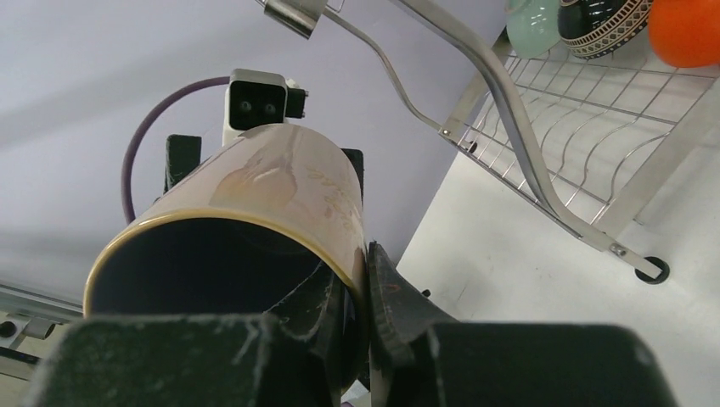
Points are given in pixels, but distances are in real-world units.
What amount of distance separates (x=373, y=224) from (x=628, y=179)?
48.4 cm

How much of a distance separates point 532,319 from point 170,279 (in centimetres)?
38.2

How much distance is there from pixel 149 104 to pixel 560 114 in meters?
0.62

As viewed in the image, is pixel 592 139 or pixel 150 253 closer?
pixel 150 253

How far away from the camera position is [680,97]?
0.31 metres

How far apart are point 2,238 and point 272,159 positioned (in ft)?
2.50

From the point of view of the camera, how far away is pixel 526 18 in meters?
0.49

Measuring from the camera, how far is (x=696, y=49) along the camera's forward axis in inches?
11.03

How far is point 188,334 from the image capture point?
33mm

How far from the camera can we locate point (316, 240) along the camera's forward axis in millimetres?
99

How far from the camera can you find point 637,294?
0.32 meters

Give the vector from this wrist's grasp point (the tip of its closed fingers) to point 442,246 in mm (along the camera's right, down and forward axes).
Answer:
(138, 48, 461)

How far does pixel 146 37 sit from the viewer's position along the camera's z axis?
576 mm

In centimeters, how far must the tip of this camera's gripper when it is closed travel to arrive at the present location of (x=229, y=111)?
18.0

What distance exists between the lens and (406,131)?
70.4 cm

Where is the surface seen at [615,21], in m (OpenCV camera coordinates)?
(0.258, -0.188, 0.368)

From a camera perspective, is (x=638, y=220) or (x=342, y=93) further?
(x=342, y=93)

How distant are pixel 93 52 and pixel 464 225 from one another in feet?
2.11

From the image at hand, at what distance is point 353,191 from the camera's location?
0.15 metres

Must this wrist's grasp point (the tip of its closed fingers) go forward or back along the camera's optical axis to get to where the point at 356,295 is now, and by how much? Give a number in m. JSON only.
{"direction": "back", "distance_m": 0.046}

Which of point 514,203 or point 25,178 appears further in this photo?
point 25,178

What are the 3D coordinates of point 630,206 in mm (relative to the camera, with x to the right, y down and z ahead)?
(215, 0, 289)

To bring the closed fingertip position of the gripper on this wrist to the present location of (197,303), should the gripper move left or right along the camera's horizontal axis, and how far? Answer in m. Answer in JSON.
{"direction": "left", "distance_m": 0.064}

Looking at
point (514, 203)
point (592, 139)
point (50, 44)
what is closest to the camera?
point (592, 139)

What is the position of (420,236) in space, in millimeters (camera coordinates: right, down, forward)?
(113, 56, 687)

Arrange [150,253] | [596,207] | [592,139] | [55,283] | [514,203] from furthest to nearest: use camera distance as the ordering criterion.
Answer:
[55,283]
[514,203]
[592,139]
[596,207]
[150,253]

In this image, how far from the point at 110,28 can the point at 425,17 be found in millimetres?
587
